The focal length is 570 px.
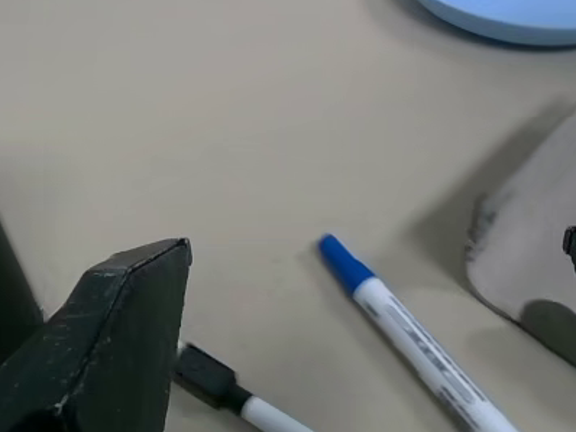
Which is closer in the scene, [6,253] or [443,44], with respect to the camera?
[6,253]

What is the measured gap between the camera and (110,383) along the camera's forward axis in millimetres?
68

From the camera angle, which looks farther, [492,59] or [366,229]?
[492,59]

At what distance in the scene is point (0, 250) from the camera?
0.18 metres

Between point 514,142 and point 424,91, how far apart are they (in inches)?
2.41

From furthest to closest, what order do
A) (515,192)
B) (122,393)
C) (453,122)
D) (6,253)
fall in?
1. (453,122)
2. (515,192)
3. (6,253)
4. (122,393)

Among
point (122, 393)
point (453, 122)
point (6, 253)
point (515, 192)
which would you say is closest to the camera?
point (122, 393)

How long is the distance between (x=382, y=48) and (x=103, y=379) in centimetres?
32.7

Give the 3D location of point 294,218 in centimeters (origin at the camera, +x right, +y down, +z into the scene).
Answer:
(0.3, 0.1, 26.0)

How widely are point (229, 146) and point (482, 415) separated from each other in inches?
6.85

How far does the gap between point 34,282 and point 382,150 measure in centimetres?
17.1

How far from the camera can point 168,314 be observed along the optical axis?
94 mm

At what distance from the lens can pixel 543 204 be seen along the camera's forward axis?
0.26m

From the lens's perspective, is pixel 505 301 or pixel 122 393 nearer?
pixel 122 393

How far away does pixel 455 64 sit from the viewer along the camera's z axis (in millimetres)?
346

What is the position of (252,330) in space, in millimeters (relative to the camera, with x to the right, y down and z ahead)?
(-13, 43, 221)

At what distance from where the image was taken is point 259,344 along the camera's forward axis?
217 mm

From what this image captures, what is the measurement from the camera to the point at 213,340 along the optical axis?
218 millimetres

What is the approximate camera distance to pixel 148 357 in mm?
81

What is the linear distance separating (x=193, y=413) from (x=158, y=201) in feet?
0.34

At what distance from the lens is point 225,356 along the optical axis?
213 millimetres

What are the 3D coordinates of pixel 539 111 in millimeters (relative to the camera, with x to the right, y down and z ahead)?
(142, -59, 313)
